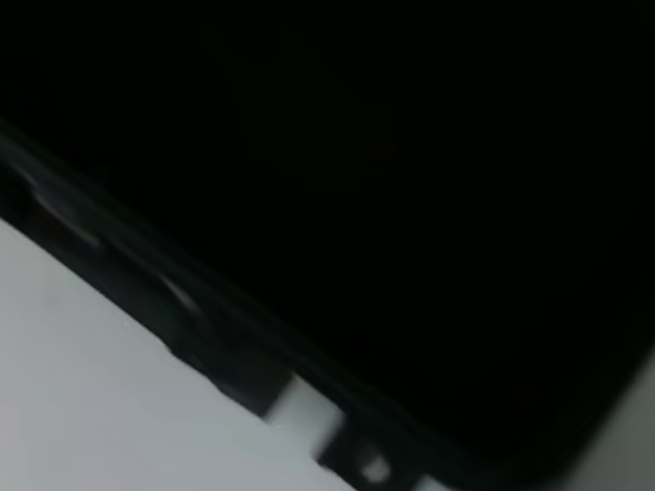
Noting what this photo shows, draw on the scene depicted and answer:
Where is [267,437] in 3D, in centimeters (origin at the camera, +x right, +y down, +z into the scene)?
(-1.7, 5.4, 32.4)

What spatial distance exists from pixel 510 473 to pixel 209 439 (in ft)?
0.451

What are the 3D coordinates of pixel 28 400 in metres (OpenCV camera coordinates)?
(-0.091, 0.047, 0.347)

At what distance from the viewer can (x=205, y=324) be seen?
10.30 inches

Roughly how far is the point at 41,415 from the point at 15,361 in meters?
0.020

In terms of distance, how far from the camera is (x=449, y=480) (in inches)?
8.30

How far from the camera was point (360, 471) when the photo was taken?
0.218 metres

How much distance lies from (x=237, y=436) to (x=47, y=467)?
6.0cm

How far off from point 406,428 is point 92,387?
0.153 metres

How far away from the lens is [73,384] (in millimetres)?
345

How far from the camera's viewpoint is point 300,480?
318 millimetres

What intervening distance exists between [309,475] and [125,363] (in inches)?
2.62

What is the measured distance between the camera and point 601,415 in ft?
0.698

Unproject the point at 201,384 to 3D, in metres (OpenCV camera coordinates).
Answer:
(-0.036, 0.040, 0.334)

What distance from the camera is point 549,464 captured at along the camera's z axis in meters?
0.209

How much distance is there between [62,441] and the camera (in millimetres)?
340

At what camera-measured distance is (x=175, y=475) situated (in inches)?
12.91
